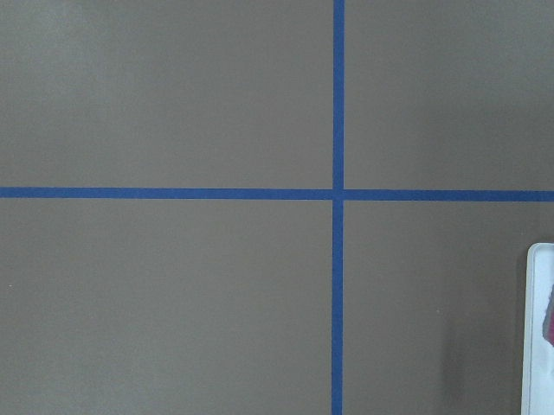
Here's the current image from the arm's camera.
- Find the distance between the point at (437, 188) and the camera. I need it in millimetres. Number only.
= 371
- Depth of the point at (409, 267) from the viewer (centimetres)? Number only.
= 37.1
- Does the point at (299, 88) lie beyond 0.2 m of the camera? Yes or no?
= Yes
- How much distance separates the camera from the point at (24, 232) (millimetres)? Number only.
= 380
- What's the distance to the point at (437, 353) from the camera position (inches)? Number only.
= 14.5
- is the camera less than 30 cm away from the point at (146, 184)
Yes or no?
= No
